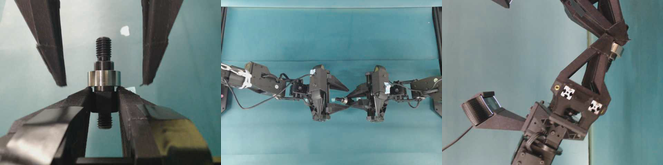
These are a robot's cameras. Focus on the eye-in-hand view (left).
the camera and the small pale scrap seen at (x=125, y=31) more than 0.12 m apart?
Yes
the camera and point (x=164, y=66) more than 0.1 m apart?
Yes
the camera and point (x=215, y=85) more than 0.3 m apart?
No
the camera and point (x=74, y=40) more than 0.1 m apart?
Yes
